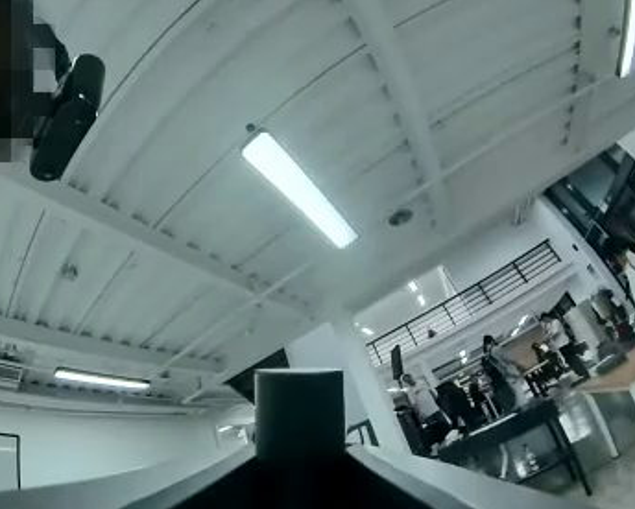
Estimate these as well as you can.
What is the distance between the camera and the spot at pixel (261, 318)? Tell me briefly. Around 10.8 ft.
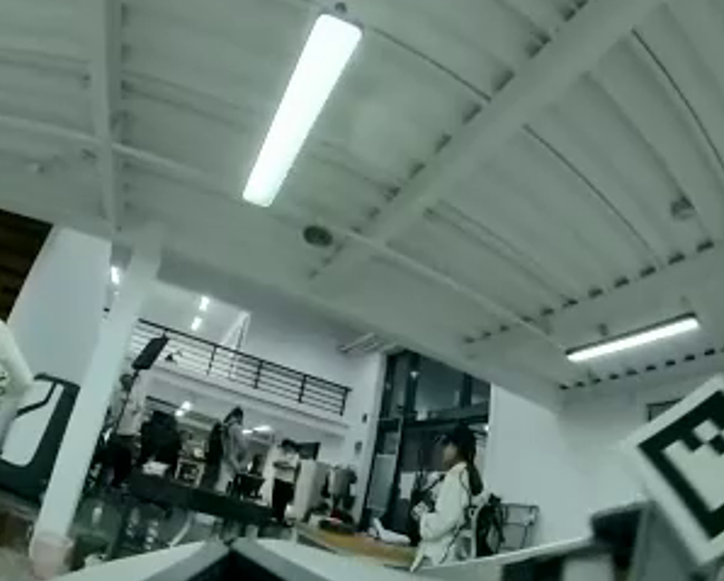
What is the distance between the camera and the spot at pixel (355, 217)? Tell me briefly. Around 9.0 ft.
